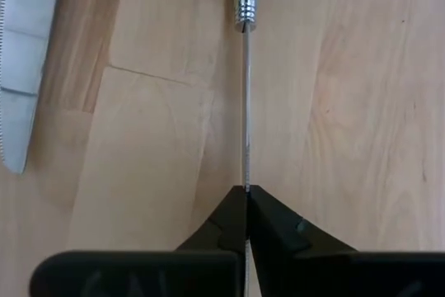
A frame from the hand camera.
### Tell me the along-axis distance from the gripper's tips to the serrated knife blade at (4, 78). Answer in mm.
7

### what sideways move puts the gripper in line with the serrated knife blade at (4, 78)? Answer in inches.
left 3.6

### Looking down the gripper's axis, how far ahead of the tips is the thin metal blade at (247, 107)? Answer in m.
0.021

